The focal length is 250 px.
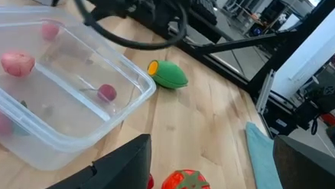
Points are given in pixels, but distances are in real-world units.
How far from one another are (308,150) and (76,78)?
0.34 m

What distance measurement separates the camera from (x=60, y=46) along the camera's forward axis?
0.36 meters

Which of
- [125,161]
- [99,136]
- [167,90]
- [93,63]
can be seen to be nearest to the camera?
[125,161]

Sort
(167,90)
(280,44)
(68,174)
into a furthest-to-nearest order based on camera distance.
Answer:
(280,44) > (167,90) > (68,174)

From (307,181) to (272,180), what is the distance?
0.42 m

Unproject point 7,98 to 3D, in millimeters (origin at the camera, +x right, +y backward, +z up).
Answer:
(-121, -199, -3)

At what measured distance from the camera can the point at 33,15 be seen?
0.30m

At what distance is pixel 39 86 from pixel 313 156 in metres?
0.32

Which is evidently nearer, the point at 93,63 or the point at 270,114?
the point at 93,63

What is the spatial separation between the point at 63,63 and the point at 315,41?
12.801ft

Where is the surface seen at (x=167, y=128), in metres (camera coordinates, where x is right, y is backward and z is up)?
(0.000, -0.402, -0.055)

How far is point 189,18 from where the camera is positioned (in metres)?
1.00

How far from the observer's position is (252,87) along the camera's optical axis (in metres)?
0.80

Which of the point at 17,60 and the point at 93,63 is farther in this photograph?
the point at 93,63

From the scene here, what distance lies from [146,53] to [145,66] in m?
0.06

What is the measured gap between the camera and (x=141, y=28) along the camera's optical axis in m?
0.70

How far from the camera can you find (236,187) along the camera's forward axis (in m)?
0.38

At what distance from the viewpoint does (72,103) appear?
0.33 metres

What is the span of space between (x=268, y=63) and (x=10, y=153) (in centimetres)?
71.7

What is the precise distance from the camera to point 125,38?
0.58m

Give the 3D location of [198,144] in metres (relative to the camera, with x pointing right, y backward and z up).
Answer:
(0.053, -0.418, -0.084)

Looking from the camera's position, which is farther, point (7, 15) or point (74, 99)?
point (74, 99)

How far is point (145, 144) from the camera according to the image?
9.6cm
